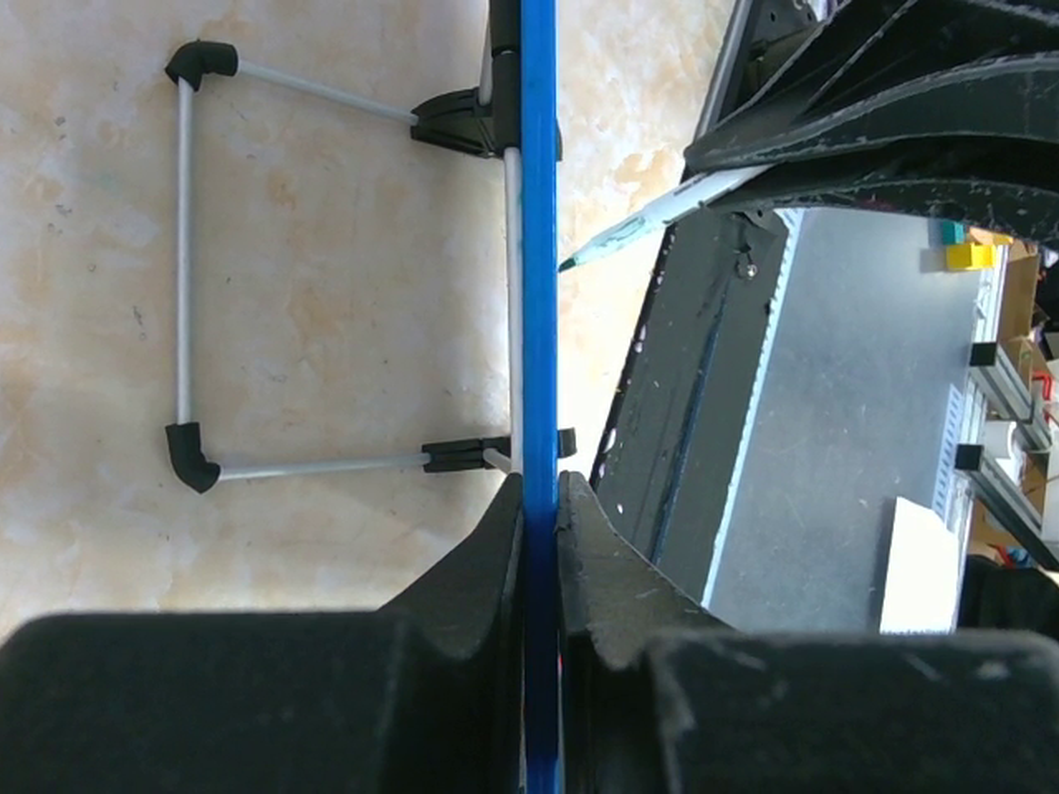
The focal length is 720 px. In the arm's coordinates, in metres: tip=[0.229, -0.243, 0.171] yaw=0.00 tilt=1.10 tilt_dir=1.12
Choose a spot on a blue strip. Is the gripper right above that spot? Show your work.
Blue strip: pixel (540, 114)
Spot straight below the gripper: (270, 468)
Error right in the image ≈ -0.025 m, after correcting for the viewing angle (in raw pixels, the point is right of the landing spot)
Error up in the image ≈ 0.063 m
Image right, in the arm's axes = (cos(yaw), sin(yaw)) = (cos(0.00), sin(0.00)) = (1.000, 0.000)
Image up, in the arm's axes = (-sin(yaw), cos(yaw)) = (0.000, 1.000)
Move = error right × image right + error up × image up = -0.025 × (1.000, 0.000) + 0.063 × (0.000, 1.000) = (-0.025, 0.063) m
Target = tip + move = (0.229, -0.243) + (-0.025, 0.063) = (0.204, -0.180) m
Length of the move = √((-0.025)² + 0.063²) = 0.068 m
Lined up (within 0.02 m)? 0.068 ≥ 0.02, so no
